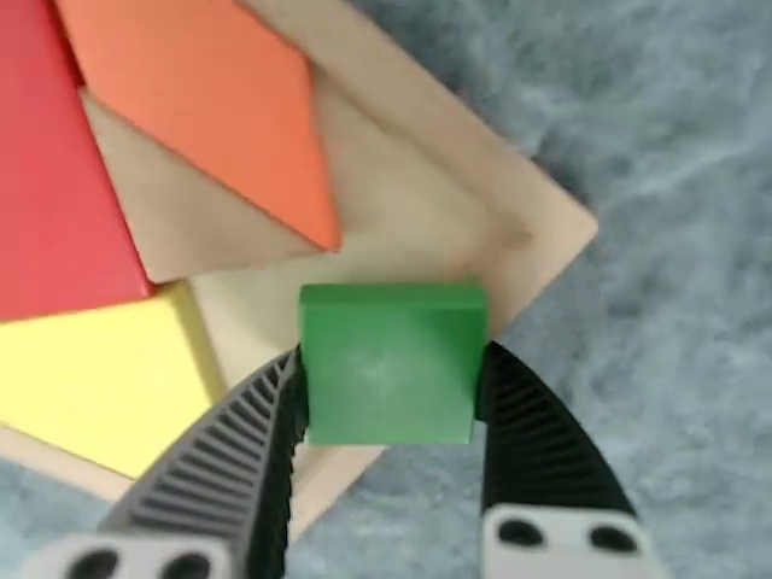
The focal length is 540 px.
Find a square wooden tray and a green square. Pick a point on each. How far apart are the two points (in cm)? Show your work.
Square wooden tray: pixel (531, 228), depth ≈ 11.1 cm
Green square: pixel (390, 362), depth ≈ 11.3 cm
Gap in the image plane ≈ 4.0 cm
Depth gap = 11.3 − 11.1 = 0.2 cm
Distance = √(gap in the image plane² + depth gap²) = √(4.0² + 0.2²) = 4.0 cm
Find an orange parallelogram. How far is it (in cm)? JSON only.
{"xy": [217, 110], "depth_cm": 9.7}
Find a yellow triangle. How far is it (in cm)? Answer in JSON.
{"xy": [110, 373], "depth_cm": 12.3}
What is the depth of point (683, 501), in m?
0.161
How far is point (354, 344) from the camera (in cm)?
11.1
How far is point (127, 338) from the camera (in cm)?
11.9
